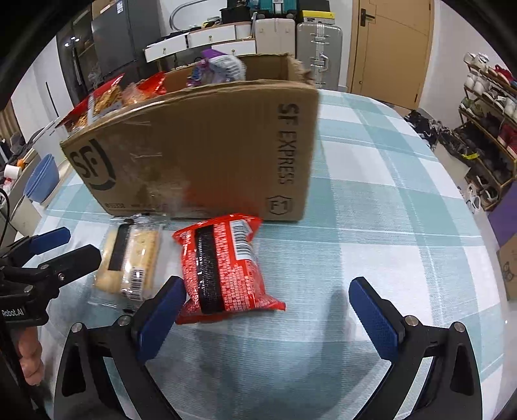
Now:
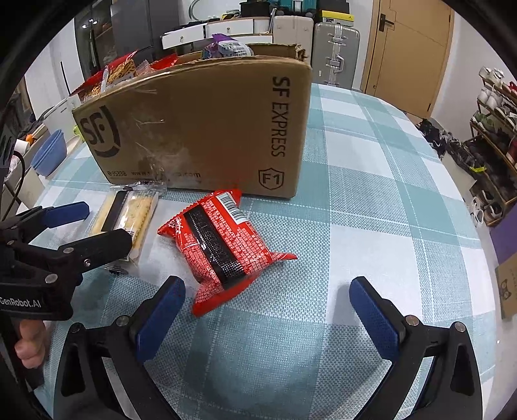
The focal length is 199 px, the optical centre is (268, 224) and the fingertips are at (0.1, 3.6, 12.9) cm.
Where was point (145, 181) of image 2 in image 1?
[146, 213]
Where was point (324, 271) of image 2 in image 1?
[338, 292]
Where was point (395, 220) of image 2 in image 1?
[401, 230]
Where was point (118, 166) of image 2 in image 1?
[116, 199]
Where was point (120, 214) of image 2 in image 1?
[125, 250]
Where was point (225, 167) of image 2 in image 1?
[232, 197]
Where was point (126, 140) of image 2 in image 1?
[122, 173]
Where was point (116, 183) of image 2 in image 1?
[116, 215]
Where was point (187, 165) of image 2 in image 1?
[189, 195]
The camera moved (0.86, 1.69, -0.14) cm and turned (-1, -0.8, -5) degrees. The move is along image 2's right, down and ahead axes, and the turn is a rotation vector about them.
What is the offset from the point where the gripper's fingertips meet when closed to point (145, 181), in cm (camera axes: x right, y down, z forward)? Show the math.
In image 1: (146, 213)
Lens distortion: too large to triangulate
Depth by eye: about 15.5 cm
Right of the camera: about -11.3 cm
Down from the camera: about -3.9 cm
Offset = (right, down, depth) - fingertips = (-11.3, -3.9, 15.5) - (0.1, 3.6, 12.9) = (-11.4, -7.5, 2.6) cm
Between the fingers? no
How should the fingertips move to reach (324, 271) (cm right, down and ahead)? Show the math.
In image 1: (338, 292)
Lens distortion: too large to triangulate
Depth by eye: about 12.5 cm
Right of the camera: about 3.7 cm
Down from the camera: about 3.1 cm
Offset = (right, down, depth) - fingertips = (3.7, 3.1, 12.5) - (0.1, 3.6, 12.9) = (3.6, -0.5, -0.4) cm
Between the fingers? maybe
